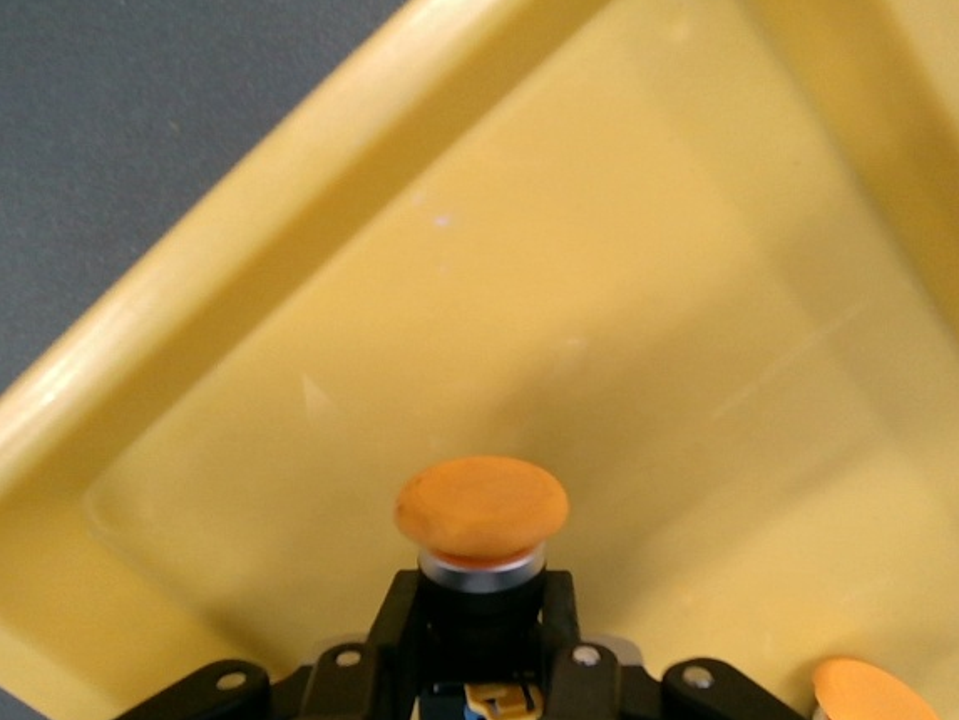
Input: Looking at the picture, what's the actual width of the yellow button? (in centimeters)
Output: Maybe 3.8 cm.
Input: What's the depth of the yellow button in this frame? (in centimeters)
Output: Looks like 13.6 cm.
